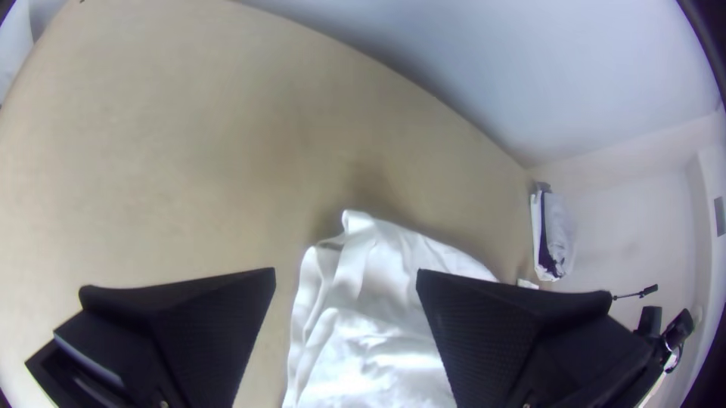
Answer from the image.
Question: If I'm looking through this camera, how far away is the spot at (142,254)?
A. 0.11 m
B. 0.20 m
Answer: A. 0.11 m

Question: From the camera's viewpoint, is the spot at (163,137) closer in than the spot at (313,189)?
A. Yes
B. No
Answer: A. Yes

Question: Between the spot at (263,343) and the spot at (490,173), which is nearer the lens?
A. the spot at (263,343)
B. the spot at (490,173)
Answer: A. the spot at (263,343)

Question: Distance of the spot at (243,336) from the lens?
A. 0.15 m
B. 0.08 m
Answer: B. 0.08 m

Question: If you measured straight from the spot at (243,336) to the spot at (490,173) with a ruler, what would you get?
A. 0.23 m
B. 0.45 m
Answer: B. 0.45 m

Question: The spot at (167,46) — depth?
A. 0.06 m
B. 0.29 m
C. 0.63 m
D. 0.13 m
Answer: D. 0.13 m

